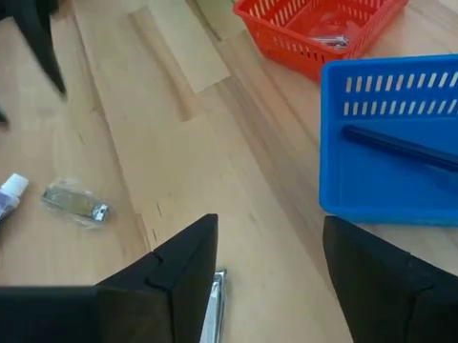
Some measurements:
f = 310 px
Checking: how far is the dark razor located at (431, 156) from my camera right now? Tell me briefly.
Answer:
Along the camera's viewing axis, the dark razor located at (431, 156) is 21.9 centimeters out.
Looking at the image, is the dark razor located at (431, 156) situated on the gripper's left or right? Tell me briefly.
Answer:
Relative to the end effector, the dark razor located at (431, 156) falls on the right.
